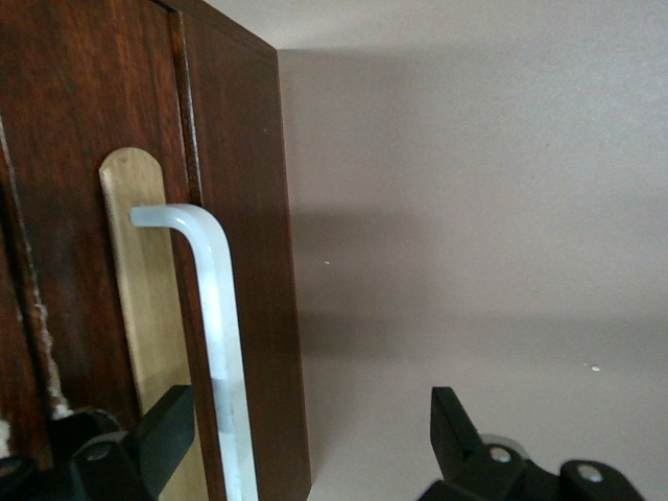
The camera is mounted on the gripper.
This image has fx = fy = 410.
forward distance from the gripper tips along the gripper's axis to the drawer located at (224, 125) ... 0.05m
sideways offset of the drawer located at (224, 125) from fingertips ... 0.05m left
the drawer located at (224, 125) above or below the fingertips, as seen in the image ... above
